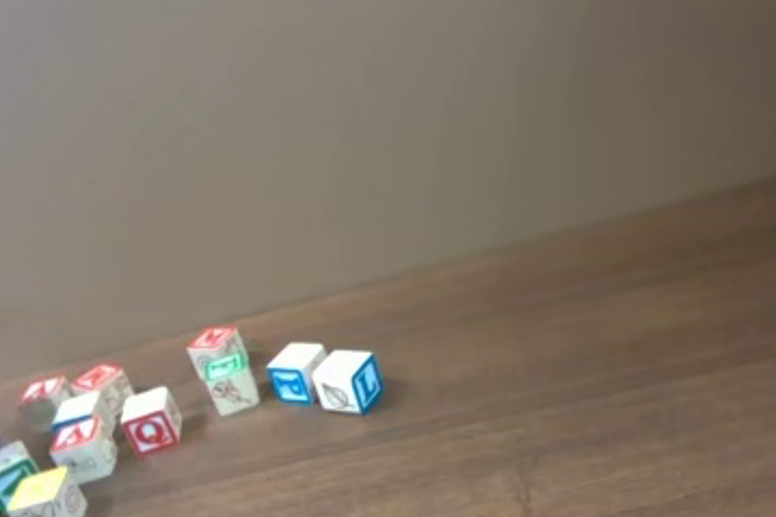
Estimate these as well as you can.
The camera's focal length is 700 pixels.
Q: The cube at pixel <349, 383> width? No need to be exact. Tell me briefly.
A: Close to 4 cm.
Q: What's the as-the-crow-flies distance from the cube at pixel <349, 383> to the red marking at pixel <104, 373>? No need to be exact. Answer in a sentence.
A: That's roughly 21 cm.
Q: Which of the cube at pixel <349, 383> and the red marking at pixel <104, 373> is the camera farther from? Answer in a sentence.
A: The red marking is more distant.
